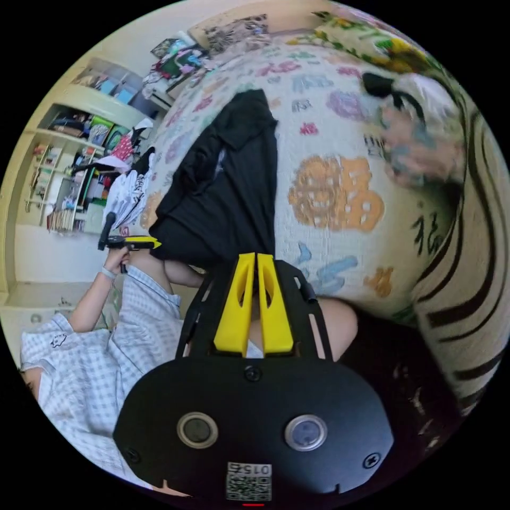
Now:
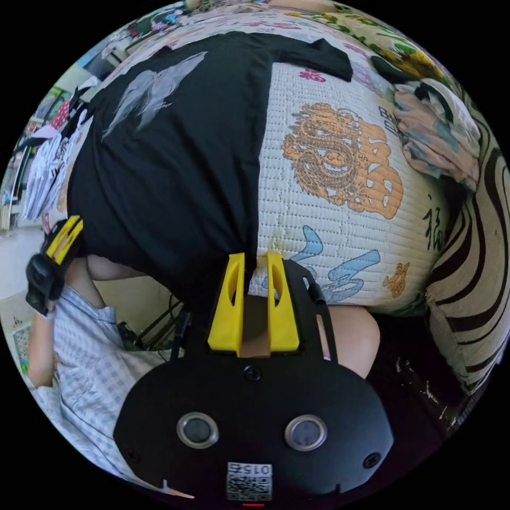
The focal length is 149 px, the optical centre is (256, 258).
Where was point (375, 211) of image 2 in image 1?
[353, 228]
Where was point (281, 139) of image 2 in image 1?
[287, 191]
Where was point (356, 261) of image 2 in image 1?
[337, 264]
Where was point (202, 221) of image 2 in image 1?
[245, 241]
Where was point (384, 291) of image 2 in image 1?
[366, 289]
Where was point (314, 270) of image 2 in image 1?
[306, 270]
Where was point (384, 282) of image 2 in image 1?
[365, 281]
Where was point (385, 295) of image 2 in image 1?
[368, 293]
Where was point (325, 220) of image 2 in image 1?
[312, 238]
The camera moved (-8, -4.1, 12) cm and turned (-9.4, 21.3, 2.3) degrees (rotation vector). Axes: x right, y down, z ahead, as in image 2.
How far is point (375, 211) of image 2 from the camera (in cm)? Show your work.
In image 1: (353, 228)
Lens distortion: too large to triangulate
Depth ≈ 15.4 cm
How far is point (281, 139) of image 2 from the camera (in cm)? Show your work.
In image 1: (287, 191)
Lens distortion: too large to triangulate
Depth ≈ 15.1 cm
